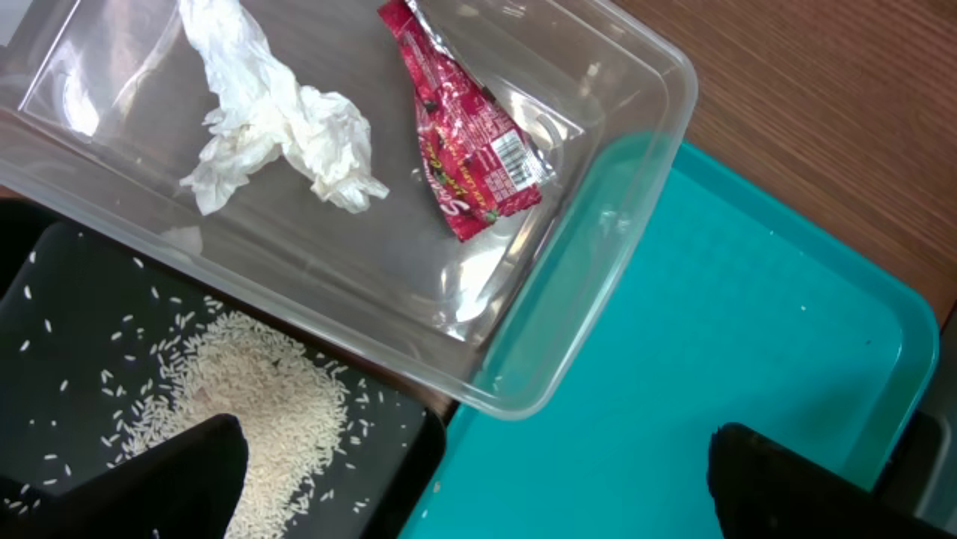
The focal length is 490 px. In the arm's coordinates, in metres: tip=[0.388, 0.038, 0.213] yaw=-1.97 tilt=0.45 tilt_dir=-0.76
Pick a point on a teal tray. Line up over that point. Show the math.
Teal tray: at (763, 334)
Spot straight below the gripper: (419, 310)
Offset right in the image ≈ 0.248 m
Offset up in the image ≈ -0.020 m
Image right, in the arm's axes = (cos(yaw), sin(yaw)) = (cos(-1.97), sin(-1.97)) = (-0.389, -0.921)
Image up, in the arm's axes = (-sin(yaw), cos(yaw)) = (0.921, -0.389)
Move = offset right * image right + offset up * image up = 0.248 * (-0.389, -0.921) + (-0.020) * (0.921, -0.389) = (-0.115, -0.221) m
New position = tip + move = (0.388, 0.038) + (-0.115, -0.221) = (0.273, -0.183) m
Length of the move = sqrt((-0.115)^2 + (-0.221)^2) = 0.249 m
Already lined up (within 0.02 m)? 0.249 >= 0.02, so no
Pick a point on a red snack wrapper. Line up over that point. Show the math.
Red snack wrapper: at (486, 172)
Spot straight below the gripper: (419, 310)
Offset right in the image ≈ 0.037 m
Offset up in the image ≈ 0.084 m
Image right, in the arm's axes = (cos(yaw), sin(yaw)) = (cos(-1.97), sin(-1.97)) = (-0.389, -0.921)
Image up, in the arm's axes = (-sin(yaw), cos(yaw)) = (0.921, -0.389)
Move = offset right * image right + offset up * image up = 0.037 * (-0.389, -0.921) + 0.084 * (0.921, -0.389) = (0.063, -0.067) m
New position = tip + move = (0.388, 0.038) + (0.063, -0.067) = (0.451, -0.029) m
Length of the move = sqrt(0.063^2 + (-0.067)^2) = 0.092 m
Already lined up (within 0.02 m)? 0.092 >= 0.02, so no
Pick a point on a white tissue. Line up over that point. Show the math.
White tissue: at (277, 117)
Spot straight below the gripper: (419, 310)
Offset right in the image ≈ -0.074 m
Offset up in the image ≈ 0.103 m
Image right, in the arm's axes = (cos(yaw), sin(yaw)) = (cos(-1.97), sin(-1.97)) = (-0.389, -0.921)
Image up, in the arm's axes = (-sin(yaw), cos(yaw)) = (0.921, -0.389)
Move = offset right * image right + offset up * image up = -0.074 * (-0.389, -0.921) + 0.103 * (0.921, -0.389) = (0.124, 0.028) m
New position = tip + move = (0.388, 0.038) + (0.124, 0.028) = (0.512, 0.066) m
Length of the move = sqrt(0.124^2 + 0.028^2) = 0.127 m
Already lined up (within 0.02 m)? 0.127 >= 0.02, so no
